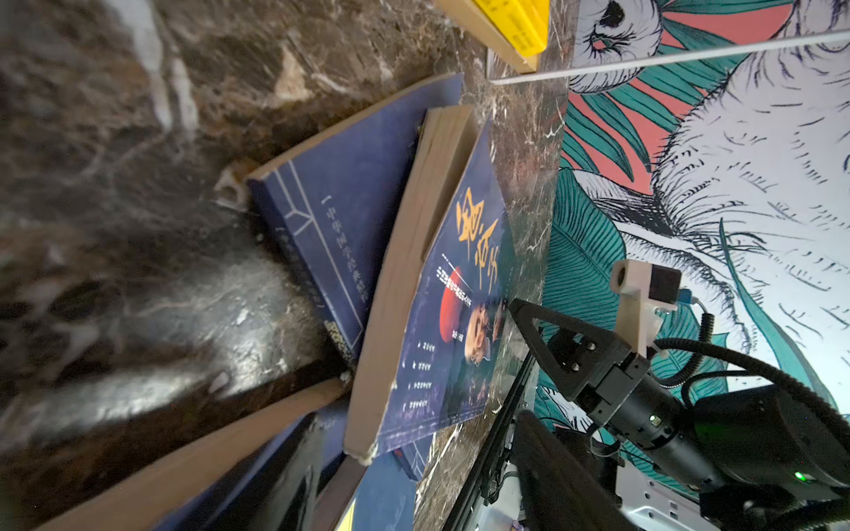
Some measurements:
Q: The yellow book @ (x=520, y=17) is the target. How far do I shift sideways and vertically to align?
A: Approximately 4.8 centimeters to the right and 11.6 centimeters up.
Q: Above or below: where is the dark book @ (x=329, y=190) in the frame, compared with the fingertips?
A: The dark book @ (x=329, y=190) appears above the fingertips in the frame.
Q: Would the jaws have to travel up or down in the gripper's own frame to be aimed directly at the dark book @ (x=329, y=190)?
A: To aim directly at the dark book @ (x=329, y=190), the end effector must shift, in its own frame, up.
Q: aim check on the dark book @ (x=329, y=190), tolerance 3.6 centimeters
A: no
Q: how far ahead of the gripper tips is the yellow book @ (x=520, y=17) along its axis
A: I'd say 9.7 centimeters.
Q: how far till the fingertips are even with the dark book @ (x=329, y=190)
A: It's 4.1 centimeters.
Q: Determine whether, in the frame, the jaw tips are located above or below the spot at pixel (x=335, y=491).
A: In the frame, the jaw tips are above the spot at pixel (x=335, y=491).
